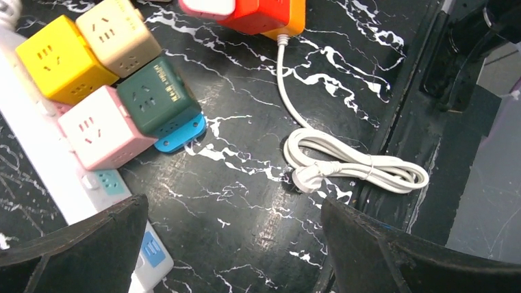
1. After rotating the image 180 degrees, is the pink plug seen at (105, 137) on the left or right of the orange block seen at (260, 16)?
right
2. To back away from the pink plug, should the gripper move toward the left or right side of the image?
right
